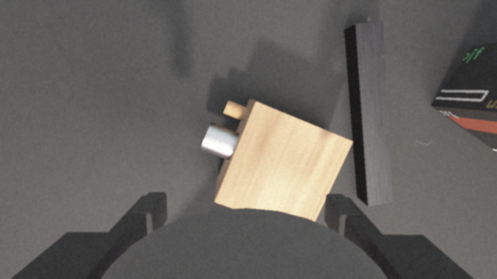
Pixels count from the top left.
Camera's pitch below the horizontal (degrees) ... 79°
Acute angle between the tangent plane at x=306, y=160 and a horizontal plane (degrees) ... 0°
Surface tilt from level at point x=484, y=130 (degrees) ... 90°
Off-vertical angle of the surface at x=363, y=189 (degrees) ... 1°
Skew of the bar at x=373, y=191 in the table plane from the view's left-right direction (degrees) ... 82°
